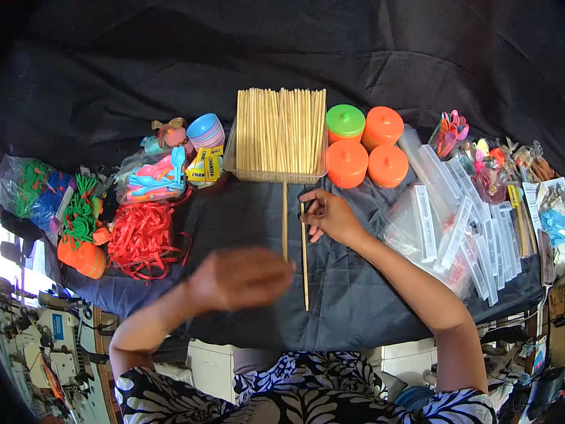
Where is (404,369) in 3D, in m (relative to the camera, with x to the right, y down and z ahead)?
(0.606, 0.817, 0.765)

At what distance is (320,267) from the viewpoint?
36.2 centimetres

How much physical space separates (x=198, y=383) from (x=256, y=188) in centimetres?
114.7

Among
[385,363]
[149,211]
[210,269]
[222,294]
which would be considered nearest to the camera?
[222,294]

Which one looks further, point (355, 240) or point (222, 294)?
point (355, 240)

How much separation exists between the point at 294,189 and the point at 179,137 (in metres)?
0.297

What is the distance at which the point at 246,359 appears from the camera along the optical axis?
1.381ft

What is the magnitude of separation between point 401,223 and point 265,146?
0.301 meters

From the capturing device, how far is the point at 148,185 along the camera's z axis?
15.47 inches

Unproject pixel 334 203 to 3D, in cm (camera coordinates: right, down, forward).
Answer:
(8.4, -1.3, 34.6)

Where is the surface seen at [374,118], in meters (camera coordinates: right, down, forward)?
(0.185, -0.194, 0.388)

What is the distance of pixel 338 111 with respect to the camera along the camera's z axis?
38.9 centimetres

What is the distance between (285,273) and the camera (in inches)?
8.99

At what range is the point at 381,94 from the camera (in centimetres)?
41.0

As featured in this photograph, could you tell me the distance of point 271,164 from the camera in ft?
1.358

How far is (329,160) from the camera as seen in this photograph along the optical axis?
393mm

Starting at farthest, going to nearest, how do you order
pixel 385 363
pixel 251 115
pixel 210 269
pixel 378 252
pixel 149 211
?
pixel 385 363 > pixel 251 115 > pixel 149 211 > pixel 378 252 > pixel 210 269

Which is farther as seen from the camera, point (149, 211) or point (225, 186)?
point (225, 186)

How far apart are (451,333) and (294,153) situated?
41.8 cm

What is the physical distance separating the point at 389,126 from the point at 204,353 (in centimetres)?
121.3

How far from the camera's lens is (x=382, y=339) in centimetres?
29.7

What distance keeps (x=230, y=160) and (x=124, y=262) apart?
30.8 cm

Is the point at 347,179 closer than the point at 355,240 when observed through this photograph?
No
